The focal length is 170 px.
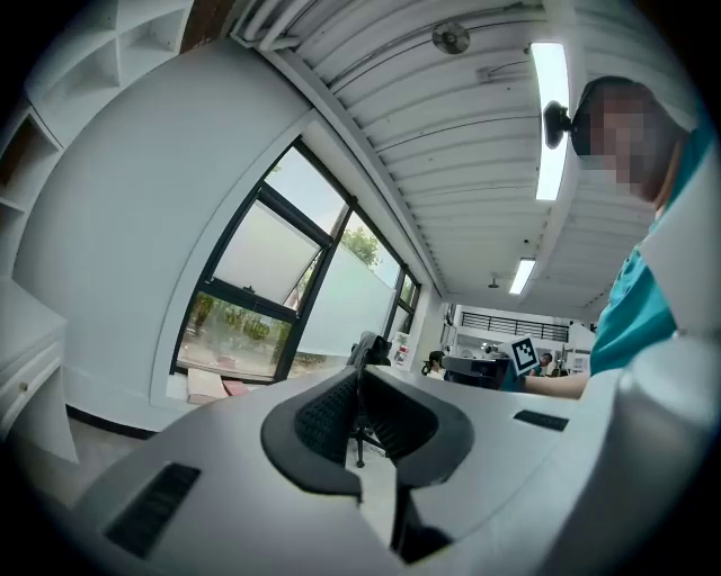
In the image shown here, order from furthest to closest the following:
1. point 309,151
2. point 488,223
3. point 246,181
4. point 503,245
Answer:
point 503,245 > point 488,223 > point 309,151 > point 246,181

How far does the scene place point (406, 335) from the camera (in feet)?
7.728

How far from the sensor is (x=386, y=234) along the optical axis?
244.0cm

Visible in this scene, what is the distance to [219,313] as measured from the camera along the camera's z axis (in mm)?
1060

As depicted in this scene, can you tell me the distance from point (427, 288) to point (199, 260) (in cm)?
382.1

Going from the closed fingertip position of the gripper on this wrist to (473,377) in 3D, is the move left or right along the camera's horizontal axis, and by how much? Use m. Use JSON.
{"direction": "right", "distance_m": 0.214}

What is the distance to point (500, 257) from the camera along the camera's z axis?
2.293 m

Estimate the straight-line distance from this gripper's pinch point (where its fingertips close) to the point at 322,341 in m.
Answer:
1.878

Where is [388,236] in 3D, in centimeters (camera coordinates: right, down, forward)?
(45.0, -72.1, 248.4)

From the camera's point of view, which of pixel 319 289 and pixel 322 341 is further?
pixel 322 341

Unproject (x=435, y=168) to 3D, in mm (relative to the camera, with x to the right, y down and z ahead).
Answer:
(801, -1211, 1476)

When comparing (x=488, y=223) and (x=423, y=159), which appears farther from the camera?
(x=488, y=223)

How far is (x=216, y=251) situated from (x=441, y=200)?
230.9cm

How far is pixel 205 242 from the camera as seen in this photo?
0.721m

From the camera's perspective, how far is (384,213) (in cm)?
201.0

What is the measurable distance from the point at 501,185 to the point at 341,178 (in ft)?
5.595

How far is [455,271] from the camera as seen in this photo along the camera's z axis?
330.1 centimetres

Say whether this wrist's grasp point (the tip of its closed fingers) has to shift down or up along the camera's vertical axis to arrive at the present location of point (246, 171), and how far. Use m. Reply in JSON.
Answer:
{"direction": "up", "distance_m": 0.751}

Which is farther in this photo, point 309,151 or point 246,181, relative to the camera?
point 309,151

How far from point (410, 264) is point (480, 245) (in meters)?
1.249

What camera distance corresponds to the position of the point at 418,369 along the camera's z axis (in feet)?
10.600

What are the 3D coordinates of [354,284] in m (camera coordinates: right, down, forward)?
(-0.048, -0.008, 2.149)

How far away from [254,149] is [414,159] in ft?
4.786

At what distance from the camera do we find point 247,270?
1285 mm

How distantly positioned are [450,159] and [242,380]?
8.982ft

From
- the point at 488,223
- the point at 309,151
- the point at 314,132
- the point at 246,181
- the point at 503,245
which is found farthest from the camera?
the point at 503,245

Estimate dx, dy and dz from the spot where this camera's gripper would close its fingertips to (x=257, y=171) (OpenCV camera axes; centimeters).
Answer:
(-64.8, -77.7, 76.6)
